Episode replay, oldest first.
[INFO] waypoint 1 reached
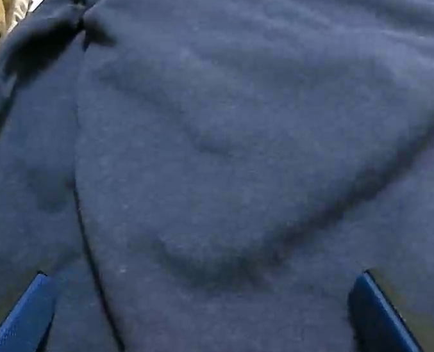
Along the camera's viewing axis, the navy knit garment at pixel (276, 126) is one hundred thirty-eight millimetres out.
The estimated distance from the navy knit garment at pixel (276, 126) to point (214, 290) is sixty-one millimetres.
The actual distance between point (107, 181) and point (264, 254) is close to fifty-five millimetres.
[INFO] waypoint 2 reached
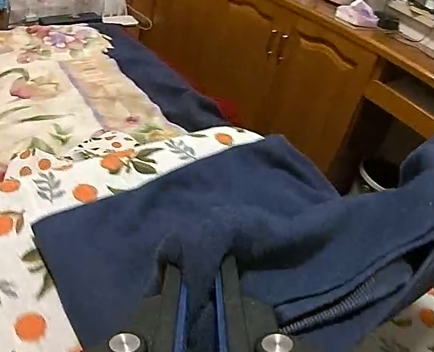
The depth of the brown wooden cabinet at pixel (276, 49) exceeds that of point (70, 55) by three hundred thirteen millimetres.
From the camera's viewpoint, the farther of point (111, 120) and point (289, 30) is point (289, 30).
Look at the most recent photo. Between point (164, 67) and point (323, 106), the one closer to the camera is point (164, 67).
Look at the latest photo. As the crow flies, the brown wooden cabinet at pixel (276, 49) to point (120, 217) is one thousand two hundred fifty-four millimetres.
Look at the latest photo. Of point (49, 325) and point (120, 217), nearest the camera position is point (49, 325).
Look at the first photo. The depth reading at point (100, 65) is one hundred fifty-six millimetres.
